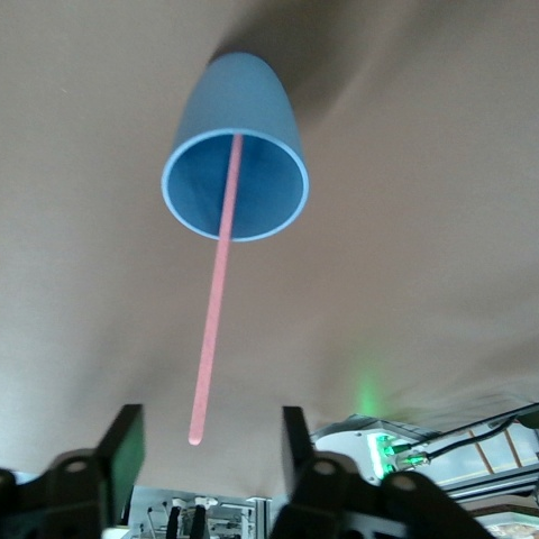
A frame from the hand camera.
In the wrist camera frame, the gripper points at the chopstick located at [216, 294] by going up.
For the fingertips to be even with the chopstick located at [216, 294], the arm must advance 3 in.
